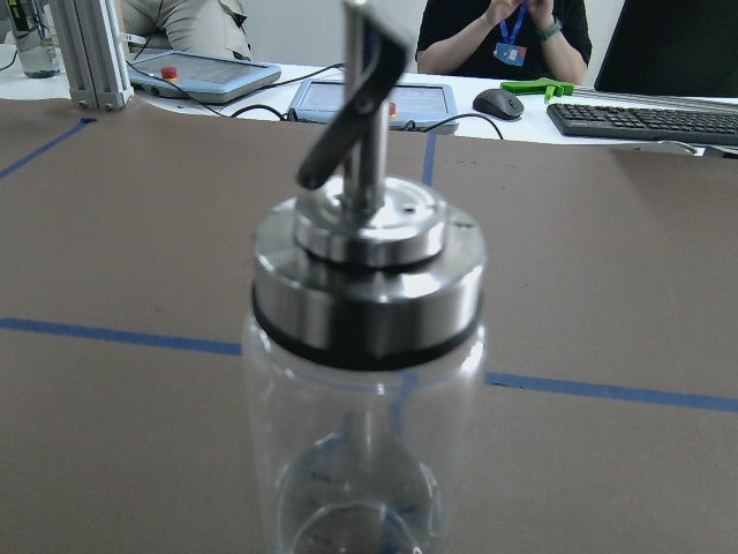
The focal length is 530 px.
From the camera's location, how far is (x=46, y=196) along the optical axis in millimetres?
473

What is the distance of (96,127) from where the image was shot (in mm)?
613

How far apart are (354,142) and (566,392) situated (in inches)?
9.96

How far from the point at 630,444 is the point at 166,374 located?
0.255 meters

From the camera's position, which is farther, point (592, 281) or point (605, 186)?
point (605, 186)

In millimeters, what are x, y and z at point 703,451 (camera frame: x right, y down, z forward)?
(174, 92, 277)

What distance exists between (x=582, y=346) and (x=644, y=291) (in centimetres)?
9.2

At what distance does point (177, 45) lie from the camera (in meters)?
1.490

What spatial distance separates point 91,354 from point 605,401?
0.299 meters

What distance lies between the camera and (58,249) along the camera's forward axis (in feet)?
1.326

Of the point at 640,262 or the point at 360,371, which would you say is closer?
the point at 360,371

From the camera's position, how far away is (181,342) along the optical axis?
0.327 m

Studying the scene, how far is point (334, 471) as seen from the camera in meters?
0.125

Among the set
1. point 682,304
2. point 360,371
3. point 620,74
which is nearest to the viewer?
point 360,371

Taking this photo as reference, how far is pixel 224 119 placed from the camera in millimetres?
659

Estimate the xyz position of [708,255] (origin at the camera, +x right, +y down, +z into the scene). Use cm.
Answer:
(28.0, -1.6, 44.1)

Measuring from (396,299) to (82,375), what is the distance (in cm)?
26.4

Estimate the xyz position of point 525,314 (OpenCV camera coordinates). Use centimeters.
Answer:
(10.6, 2.7, 36.6)

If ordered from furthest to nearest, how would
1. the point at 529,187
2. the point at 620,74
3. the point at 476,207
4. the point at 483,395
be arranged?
1. the point at 620,74
2. the point at 529,187
3. the point at 476,207
4. the point at 483,395

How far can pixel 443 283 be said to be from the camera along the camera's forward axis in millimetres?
108

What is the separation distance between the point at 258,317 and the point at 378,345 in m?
0.028

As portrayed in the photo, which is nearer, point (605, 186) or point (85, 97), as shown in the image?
point (605, 186)

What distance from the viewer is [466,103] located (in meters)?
1.072
